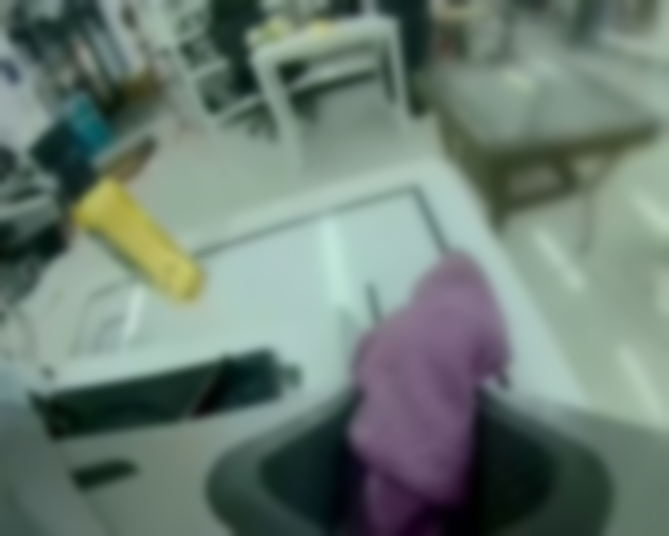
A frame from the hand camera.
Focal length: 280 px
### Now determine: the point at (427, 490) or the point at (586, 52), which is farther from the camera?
point at (586, 52)

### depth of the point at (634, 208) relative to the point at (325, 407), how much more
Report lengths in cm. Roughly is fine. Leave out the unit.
80

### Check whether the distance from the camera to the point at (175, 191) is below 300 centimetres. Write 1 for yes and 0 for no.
1

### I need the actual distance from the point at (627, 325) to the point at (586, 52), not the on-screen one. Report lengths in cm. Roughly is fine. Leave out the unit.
406

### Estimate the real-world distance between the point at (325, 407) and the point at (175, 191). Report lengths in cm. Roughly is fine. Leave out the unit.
275

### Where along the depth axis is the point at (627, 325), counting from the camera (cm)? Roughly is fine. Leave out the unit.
67

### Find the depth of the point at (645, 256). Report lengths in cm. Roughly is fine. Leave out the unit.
75

